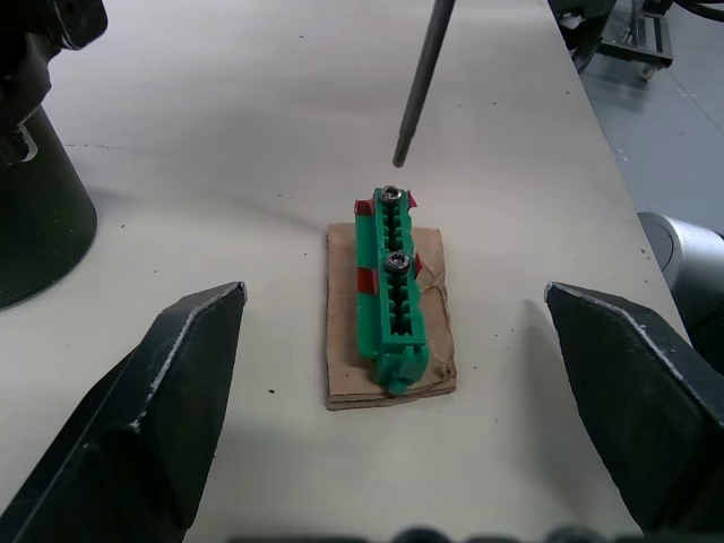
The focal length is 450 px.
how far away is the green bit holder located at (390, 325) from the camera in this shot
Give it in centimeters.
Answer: 9 cm.
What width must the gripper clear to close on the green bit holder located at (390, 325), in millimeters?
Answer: 13 mm.
